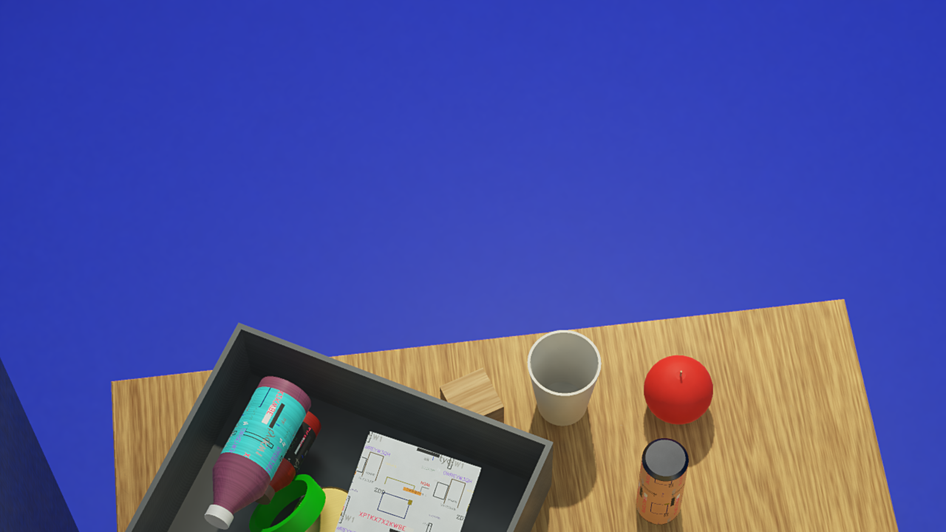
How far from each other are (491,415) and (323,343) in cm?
109.1

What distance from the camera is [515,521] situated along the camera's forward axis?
239.0 cm

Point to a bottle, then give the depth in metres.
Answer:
[256, 448], 2.405 metres

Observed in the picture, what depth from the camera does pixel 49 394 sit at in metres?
3.55

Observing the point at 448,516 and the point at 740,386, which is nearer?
the point at 448,516

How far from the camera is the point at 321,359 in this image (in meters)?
2.49

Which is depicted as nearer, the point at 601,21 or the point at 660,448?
the point at 660,448

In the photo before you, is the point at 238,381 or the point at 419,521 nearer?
the point at 419,521

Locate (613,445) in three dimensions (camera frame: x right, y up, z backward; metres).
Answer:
(0.169, -0.215, -2.566)

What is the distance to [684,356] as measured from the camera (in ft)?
8.37

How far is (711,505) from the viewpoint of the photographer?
8.284 ft

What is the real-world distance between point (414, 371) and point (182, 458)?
12.47 inches

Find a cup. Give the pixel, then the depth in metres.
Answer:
(563, 375), 2.593 metres

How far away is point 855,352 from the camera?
2622 millimetres

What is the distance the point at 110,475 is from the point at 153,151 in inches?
24.57

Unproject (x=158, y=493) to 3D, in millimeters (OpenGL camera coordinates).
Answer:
(-358, -260, -2435)

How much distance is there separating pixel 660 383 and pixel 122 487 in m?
0.65

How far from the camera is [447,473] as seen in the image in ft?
7.96

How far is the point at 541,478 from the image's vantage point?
2.45 m
